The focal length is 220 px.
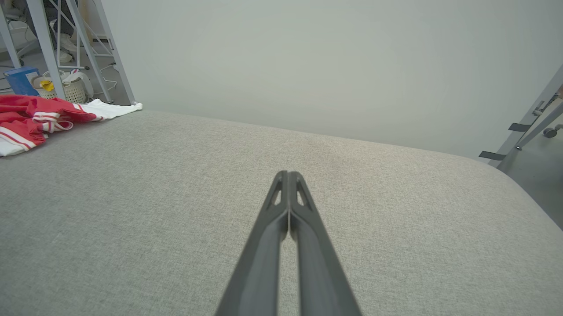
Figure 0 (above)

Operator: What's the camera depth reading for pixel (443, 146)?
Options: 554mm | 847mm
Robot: 554mm
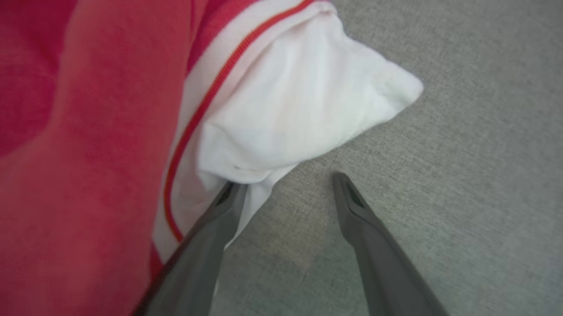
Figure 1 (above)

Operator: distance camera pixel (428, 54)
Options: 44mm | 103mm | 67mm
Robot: 103mm
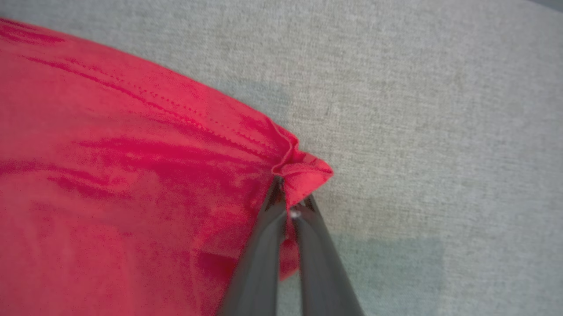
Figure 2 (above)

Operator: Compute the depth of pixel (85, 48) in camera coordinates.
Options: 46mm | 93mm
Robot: 93mm
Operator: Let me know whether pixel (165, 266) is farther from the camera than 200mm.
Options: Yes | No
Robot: No
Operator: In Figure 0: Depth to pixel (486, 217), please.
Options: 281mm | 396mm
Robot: 281mm
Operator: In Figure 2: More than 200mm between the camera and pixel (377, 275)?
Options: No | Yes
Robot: No
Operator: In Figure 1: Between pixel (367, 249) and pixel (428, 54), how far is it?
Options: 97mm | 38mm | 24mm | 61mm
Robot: 97mm
